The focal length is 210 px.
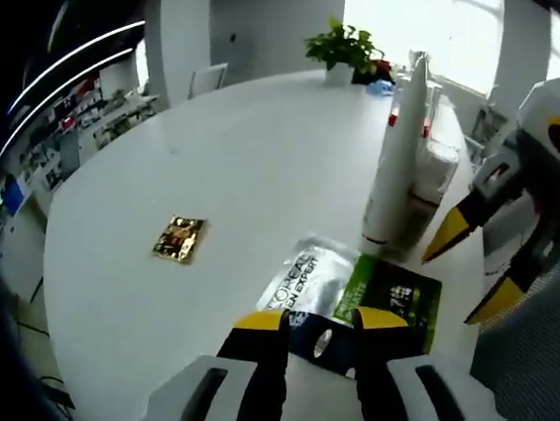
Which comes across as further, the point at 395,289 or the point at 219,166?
the point at 219,166

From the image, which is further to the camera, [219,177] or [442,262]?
[219,177]

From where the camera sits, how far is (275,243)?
219 millimetres

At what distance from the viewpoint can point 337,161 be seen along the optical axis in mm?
329

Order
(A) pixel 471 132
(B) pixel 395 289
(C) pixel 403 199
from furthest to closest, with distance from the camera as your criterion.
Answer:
(A) pixel 471 132, (B) pixel 395 289, (C) pixel 403 199

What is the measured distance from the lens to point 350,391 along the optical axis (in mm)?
107

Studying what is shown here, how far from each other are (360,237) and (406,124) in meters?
0.143

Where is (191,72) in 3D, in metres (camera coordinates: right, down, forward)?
(-1.167, -1.684, 2.034)

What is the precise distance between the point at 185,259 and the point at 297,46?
2.699 meters

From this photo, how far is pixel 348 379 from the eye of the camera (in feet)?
0.377

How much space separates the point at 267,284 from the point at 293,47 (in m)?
2.745

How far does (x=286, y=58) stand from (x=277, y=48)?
0.208m

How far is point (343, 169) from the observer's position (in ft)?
1.015

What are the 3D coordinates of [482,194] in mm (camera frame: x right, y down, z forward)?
(143, -14, 98)

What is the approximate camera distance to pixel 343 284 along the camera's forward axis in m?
0.174

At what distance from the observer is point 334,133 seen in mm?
413

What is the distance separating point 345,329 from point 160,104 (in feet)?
9.716

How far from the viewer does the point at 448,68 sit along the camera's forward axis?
121.7 cm

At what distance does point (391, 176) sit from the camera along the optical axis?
126 mm

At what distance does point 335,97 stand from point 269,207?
24.14 inches

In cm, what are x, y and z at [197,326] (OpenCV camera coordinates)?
(-7.9, 10.2, 16.0)

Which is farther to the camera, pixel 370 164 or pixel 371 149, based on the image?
pixel 371 149

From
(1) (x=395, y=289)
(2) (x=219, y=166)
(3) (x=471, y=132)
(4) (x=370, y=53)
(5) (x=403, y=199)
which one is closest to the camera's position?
(5) (x=403, y=199)
